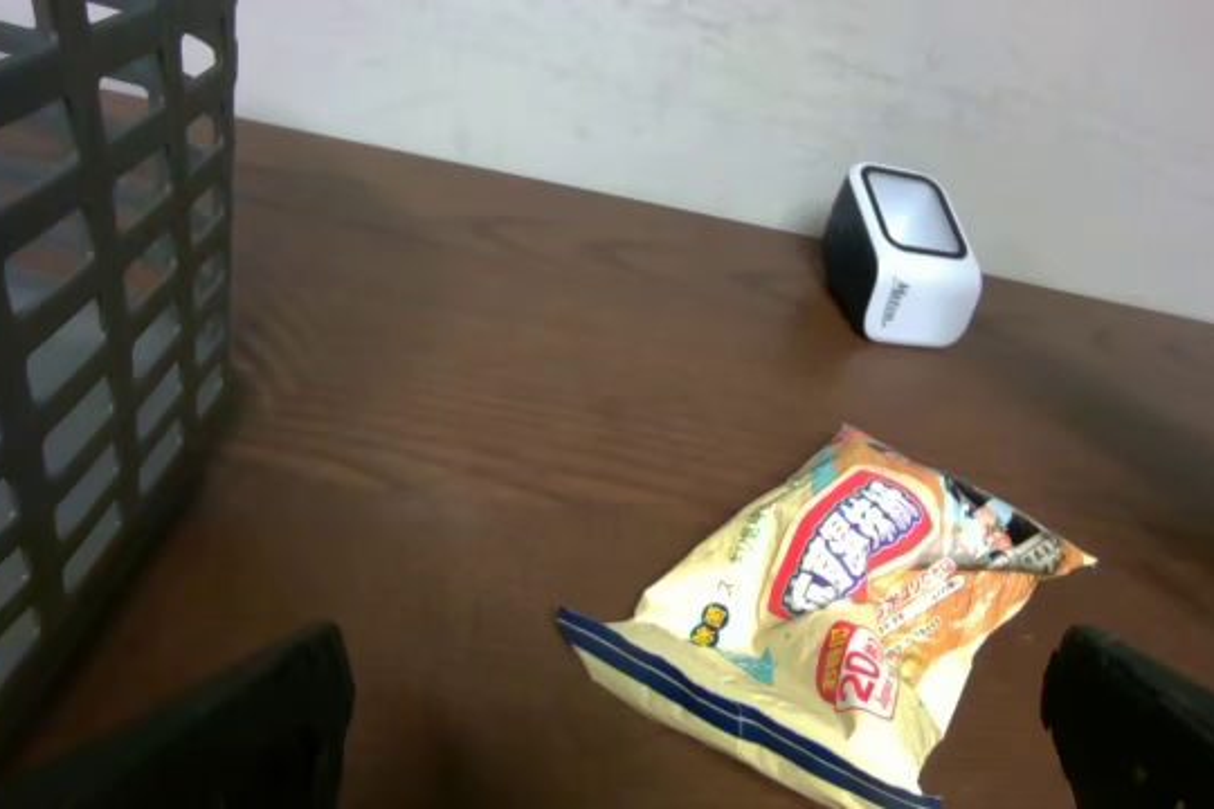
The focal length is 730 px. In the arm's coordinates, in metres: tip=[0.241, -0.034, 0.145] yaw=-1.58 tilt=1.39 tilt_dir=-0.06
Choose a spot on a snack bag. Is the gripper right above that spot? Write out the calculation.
Snack bag: at (794, 648)
Where the gripper would land: below the picture
Gap right in the picture ≈ 0.071 m
Gap up in the picture ≈ 0.098 m
Picture right, in the arm's axes = (cos(yaw), sin(yaw)) = (cos(-1.58), sin(-1.58)) = (-0.009, -1.000)
Picture up, in the arm's axes = (-sin(yaw), cos(yaw)) = (1.000, -0.009)
Move = gap right * picture right + gap up * picture up = 0.071 * (-0.009, -1.000) + 0.098 * (1.000, -0.009) = (0.097, -0.072) m
Target = tip + move = (0.241, -0.034) + (0.097, -0.072) = (0.338, -0.106) m
Distance to move = sqrt(0.097^2 + (-0.072)^2) = 0.121 m
Lined up (within 0.02 m)? 0.121 >= 0.02, so no
